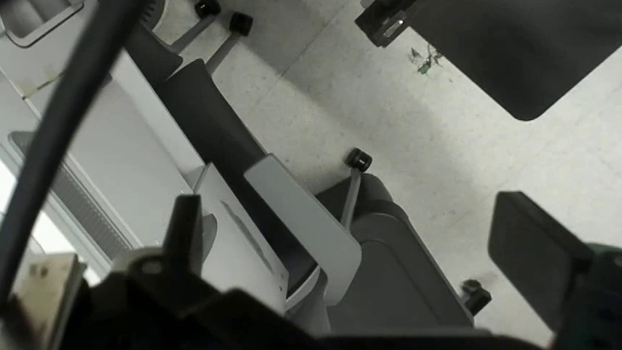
The 3D distance between the spot at pixel <216, 194> and the black table near <510, 26> comes to 19.2 inches.
When the spot at pixel <216, 194> and the black table near <510, 26> are compared by camera distance, the farther is the spot at pixel <216, 194>.
The z-distance from the camera to the spot at pixel <506, 260> is 6.3 inches.
Ranking the spot at pixel <506, 84> and the spot at pixel <98, 348> by depth, the farther comes out as the spot at pixel <506, 84>.
Measured from the camera, the closer of the spot at pixel <161, 30> and the spot at pixel <72, 300> is the spot at pixel <72, 300>.
